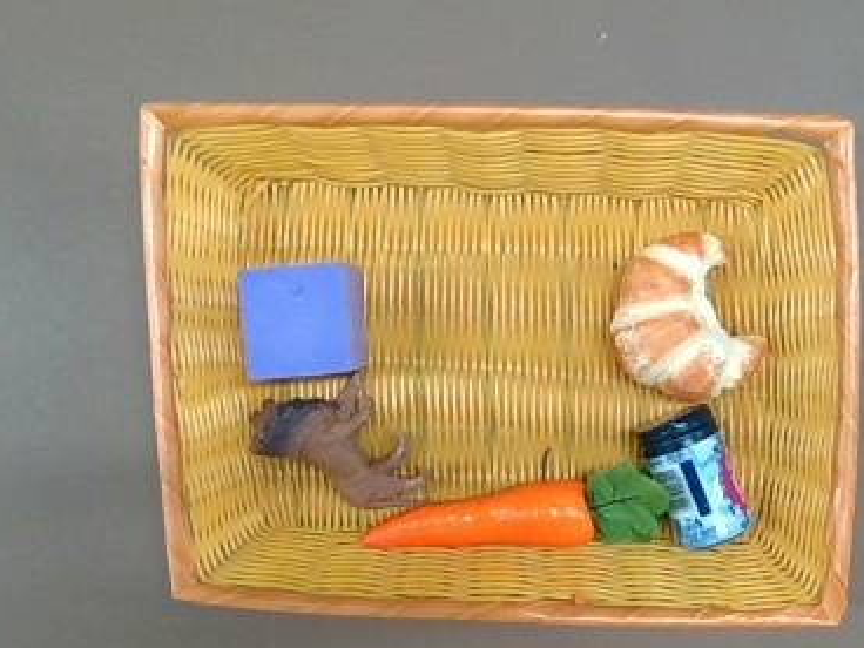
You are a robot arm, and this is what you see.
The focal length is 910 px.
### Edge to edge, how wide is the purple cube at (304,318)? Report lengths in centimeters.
6.7 cm

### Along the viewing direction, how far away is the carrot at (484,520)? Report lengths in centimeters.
54.9 cm

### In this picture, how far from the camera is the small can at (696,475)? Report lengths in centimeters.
52.3 cm

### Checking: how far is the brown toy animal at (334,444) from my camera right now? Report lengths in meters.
0.545 m

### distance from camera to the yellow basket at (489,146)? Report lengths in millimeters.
506 mm

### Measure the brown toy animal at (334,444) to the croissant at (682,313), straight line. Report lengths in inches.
8.6 in

